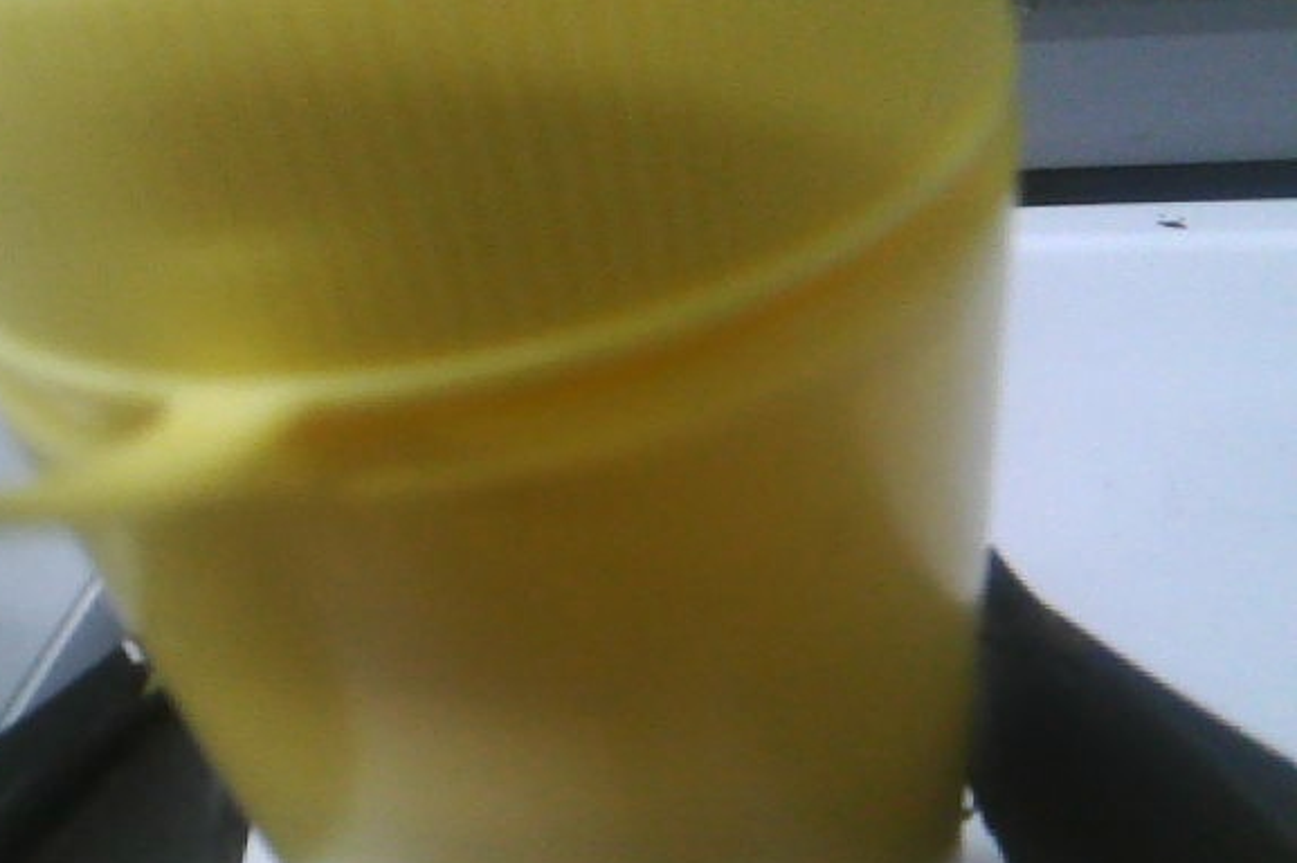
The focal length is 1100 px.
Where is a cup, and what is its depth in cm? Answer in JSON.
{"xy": [470, 266], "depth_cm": 13.3}
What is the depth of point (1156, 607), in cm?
20.0
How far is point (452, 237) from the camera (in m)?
0.129
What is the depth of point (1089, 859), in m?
0.091
